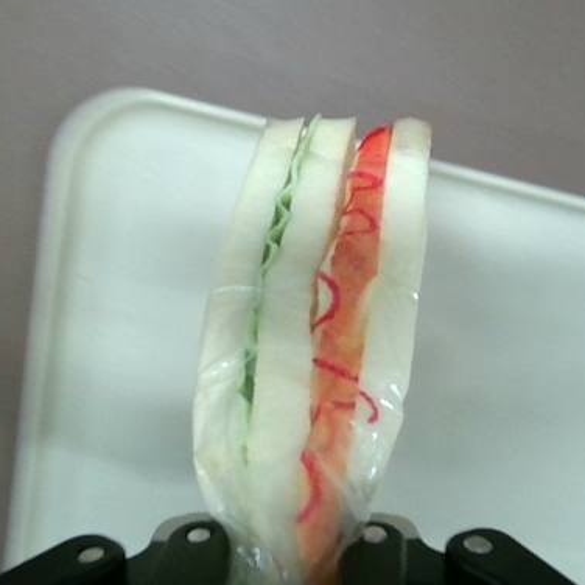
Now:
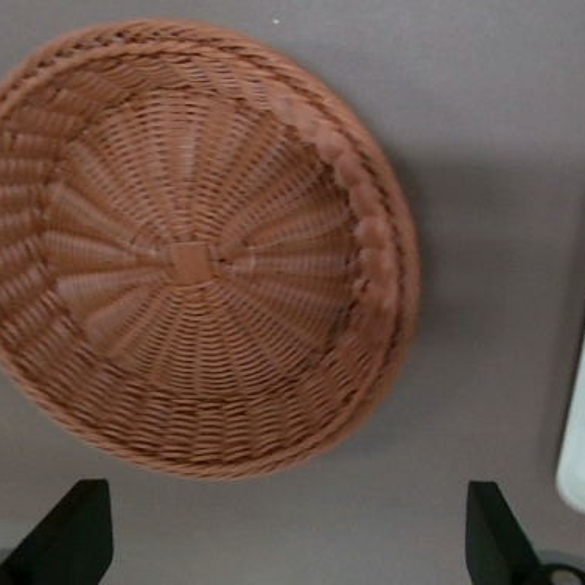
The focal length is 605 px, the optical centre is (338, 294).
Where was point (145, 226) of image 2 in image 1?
out of view
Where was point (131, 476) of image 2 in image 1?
out of view
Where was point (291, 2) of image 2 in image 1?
out of view
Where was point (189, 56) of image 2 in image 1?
out of view
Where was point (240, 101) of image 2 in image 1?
out of view
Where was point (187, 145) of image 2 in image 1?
out of view
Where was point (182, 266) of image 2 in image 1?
out of view
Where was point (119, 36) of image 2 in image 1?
out of view
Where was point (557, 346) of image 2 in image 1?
[8, 403]
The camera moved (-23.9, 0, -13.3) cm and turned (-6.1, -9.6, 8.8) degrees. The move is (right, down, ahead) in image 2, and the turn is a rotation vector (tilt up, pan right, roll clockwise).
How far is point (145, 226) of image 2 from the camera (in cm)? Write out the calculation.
Match in image 1: out of view, so can't triangulate
Estimated depth ≈ 40.2 cm
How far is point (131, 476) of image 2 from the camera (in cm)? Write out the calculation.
Match in image 1: out of view, so can't triangulate
Estimated depth ≈ 49.5 cm
